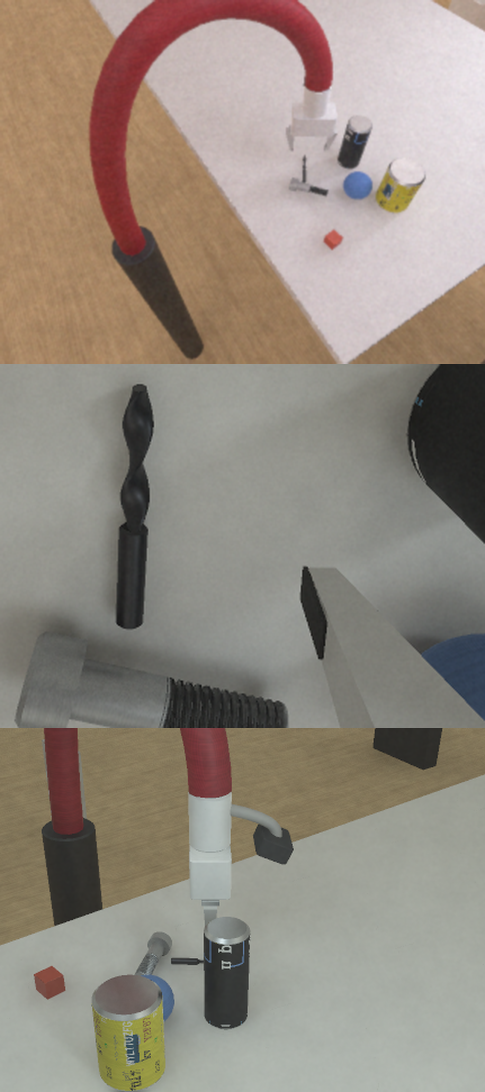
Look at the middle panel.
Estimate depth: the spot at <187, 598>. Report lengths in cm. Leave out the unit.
21.1
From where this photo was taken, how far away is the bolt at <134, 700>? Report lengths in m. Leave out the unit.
0.200
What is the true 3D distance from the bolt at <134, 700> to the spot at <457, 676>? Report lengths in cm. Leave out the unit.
9.7
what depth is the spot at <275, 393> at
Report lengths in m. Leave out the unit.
0.180
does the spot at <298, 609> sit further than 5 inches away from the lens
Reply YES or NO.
YES.
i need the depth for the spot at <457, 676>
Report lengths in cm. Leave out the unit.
19.2
